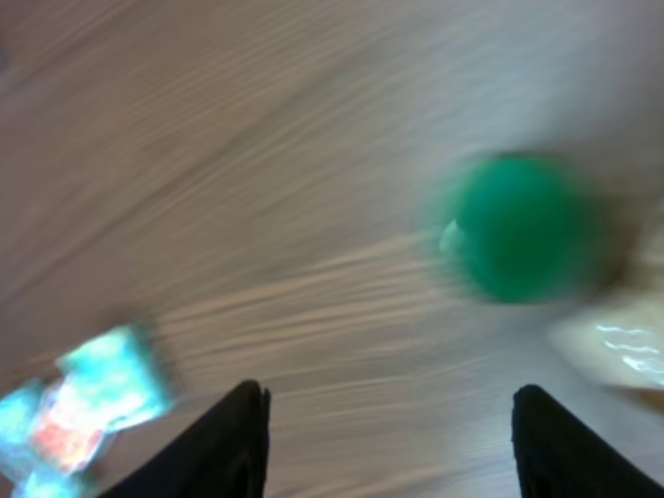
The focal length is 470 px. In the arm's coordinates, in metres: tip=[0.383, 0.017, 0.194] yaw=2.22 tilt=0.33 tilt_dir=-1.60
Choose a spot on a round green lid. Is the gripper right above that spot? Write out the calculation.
Round green lid: at (519, 230)
Spot straight below the gripper: (475, 254)
Gap right in the picture ≈ 0.018 m
Gap up in the picture ≈ 0.011 m
Picture right, in the arm's axes = (cos(yaw), sin(yaw)) = (cos(2.22), sin(2.22)) = (-0.605, 0.797)
Picture up, in the arm's axes = (-sin(yaw), cos(yaw)) = (-0.797, -0.605)
Move = gap right × picture right + gap up × picture up = 0.018 × (-0.605, 0.797) + 0.011 × (-0.797, -0.605) = (-0.020, 0.008) m
New position = tip + move = (0.383, 0.017) + (-0.020, 0.008) = (0.363, 0.025) m
Distance to move = √((-0.020)² + 0.008²) = 0.022 m
Lined up (within 0.02 m)? 0.022 ≥ 0.02, so no
